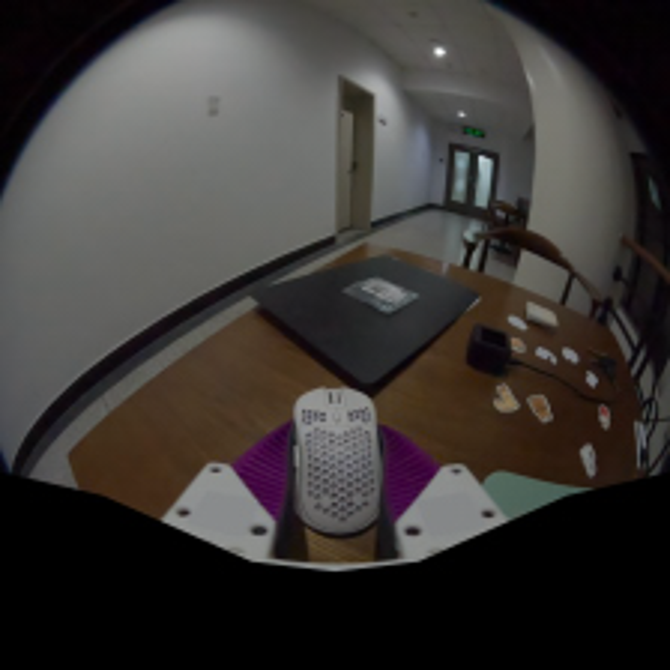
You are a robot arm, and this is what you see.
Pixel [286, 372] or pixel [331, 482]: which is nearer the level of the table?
Pixel [286, 372].
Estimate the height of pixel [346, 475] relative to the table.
6 centimeters.
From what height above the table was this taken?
19 centimeters.
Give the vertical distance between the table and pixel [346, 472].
6 centimeters.
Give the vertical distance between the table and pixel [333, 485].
6 centimeters.
